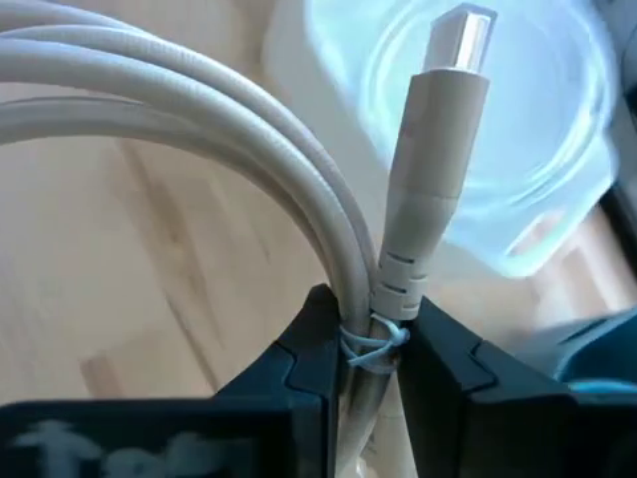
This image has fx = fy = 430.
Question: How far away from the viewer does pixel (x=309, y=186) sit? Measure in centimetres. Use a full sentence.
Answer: Measured from the camera, pixel (x=309, y=186) is 8.5 cm away.

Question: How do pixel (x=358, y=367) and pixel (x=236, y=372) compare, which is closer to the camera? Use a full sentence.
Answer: Weighing pixel (x=358, y=367) against pixel (x=236, y=372) for camera distance, the nearer is pixel (x=358, y=367).

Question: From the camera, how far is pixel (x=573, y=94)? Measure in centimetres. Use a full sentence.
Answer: Looking through the camera, pixel (x=573, y=94) is about 24.4 cm away.

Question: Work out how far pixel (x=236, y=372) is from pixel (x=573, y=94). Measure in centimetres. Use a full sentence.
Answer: Taking depth into account, pixel (x=236, y=372) and pixel (x=573, y=94) are 24.3 cm apart.

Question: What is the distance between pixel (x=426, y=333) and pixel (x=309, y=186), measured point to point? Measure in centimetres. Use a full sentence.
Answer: Taking depth into account, pixel (x=426, y=333) and pixel (x=309, y=186) are 3.6 cm apart.

